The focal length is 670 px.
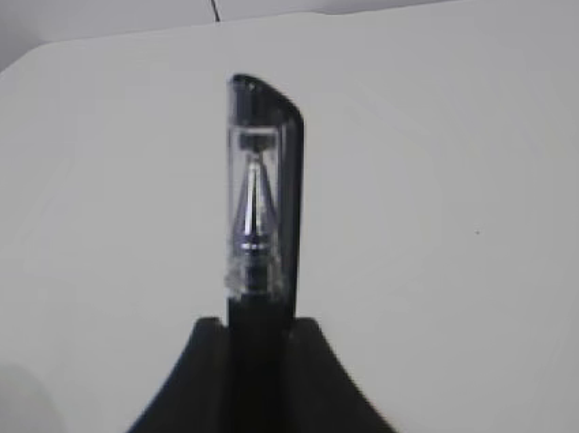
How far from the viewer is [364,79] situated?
61.9 cm

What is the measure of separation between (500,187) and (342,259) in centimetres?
11.6

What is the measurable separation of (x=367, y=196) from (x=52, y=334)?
230mm

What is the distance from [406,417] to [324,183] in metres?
0.215

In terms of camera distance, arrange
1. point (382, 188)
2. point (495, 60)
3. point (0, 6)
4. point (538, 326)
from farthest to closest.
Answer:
point (0, 6) > point (495, 60) > point (382, 188) > point (538, 326)

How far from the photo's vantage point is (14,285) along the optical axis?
485 mm

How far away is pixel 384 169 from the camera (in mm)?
492

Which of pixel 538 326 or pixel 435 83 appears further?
pixel 435 83

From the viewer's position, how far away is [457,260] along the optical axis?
0.397 m

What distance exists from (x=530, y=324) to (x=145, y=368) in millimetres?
211

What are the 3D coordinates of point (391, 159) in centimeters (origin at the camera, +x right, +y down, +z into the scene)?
(7.6, -4.2, 50.0)

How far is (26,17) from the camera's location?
37.37 inches

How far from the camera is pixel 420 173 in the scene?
1.566 feet

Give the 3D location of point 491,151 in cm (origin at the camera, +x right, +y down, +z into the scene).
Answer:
(14.2, -4.6, 47.9)

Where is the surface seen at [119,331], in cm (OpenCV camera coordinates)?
(-10.7, 7.2, 41.7)

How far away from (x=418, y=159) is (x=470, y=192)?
58mm

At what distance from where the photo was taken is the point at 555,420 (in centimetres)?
30.2

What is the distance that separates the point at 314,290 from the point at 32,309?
0.199 metres

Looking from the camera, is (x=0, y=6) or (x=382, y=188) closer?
(x=382, y=188)

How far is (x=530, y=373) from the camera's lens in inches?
12.75

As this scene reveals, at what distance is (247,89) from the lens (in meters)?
0.112

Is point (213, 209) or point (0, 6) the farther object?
point (0, 6)

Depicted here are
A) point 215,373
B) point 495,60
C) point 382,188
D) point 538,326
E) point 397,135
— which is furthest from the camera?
point 495,60
